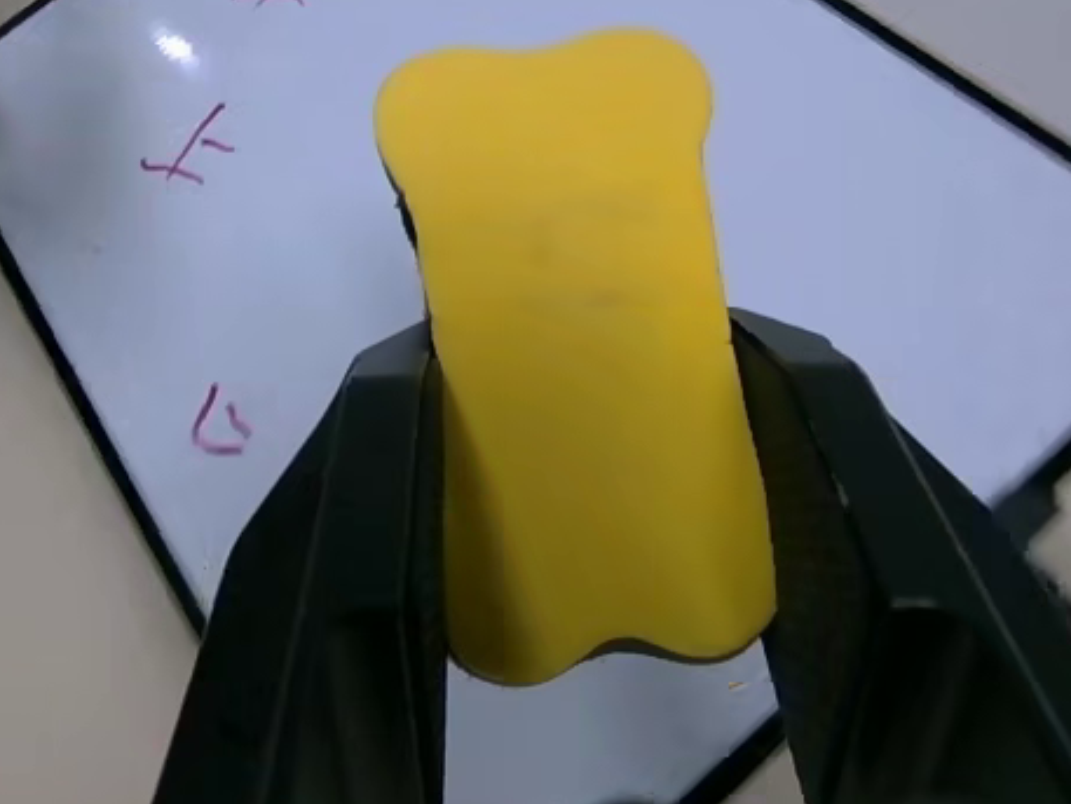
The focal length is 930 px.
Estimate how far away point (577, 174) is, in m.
0.10
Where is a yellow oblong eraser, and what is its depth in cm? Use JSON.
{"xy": [605, 526], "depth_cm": 8.4}
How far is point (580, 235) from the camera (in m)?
0.09
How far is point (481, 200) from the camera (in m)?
0.10
